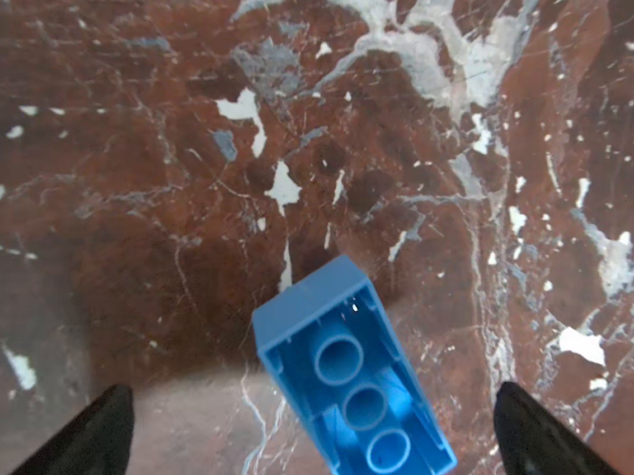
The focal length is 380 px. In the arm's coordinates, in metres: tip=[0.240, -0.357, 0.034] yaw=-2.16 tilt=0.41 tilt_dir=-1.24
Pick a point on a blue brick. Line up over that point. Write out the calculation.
Blue brick: pixel (330, 352)
Where the gripper would land: (306, 401)
Error right in the picture ≈ 0.008 m
Error up in the picture ≈ 0.010 m
Picture right, in the arm's axes = (cos(yaw), sin(yaw)) = (cos(-2.16), sin(-2.16)) = (-0.556, -0.831)
Picture up, in the arm's axes = (-sin(yaw), cos(yaw)) = (0.831, -0.556)
Move = error right × picture right + error up × picture up = 0.008 × (-0.556, -0.831) + 0.010 × (0.831, -0.556) = (0.004, -0.012) m
Target = tip + move = (0.240, -0.357) + (0.004, -0.012) = (0.244, -0.369) m
Distance to move = √(0.004² + (-0.012)²) = 0.013 m
Lined up before moving (within 0.02 m)? 0.013 < 0.02, so yes
